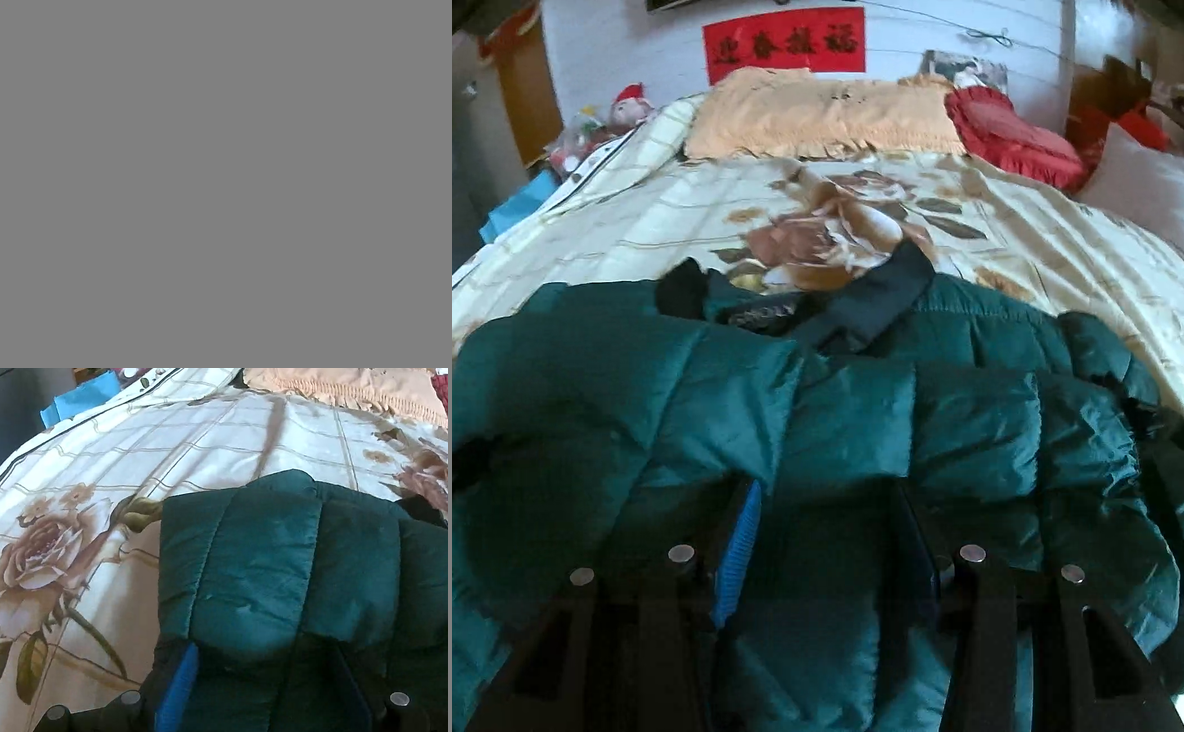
The cream floral quilt located at (92,479) lies at a distance from the peach fringed pillow located at (337,374) of about 0.726 m.
In the comparison between the surface at (124,550) and the peach fringed pillow located at (337,374), the closer to the camera is the surface at (124,550).
The distance from the camera to the cream floral quilt located at (92,479) comes out to 0.326 m.
The surface at (187,453) lies at roughly 0.335 m from the camera.
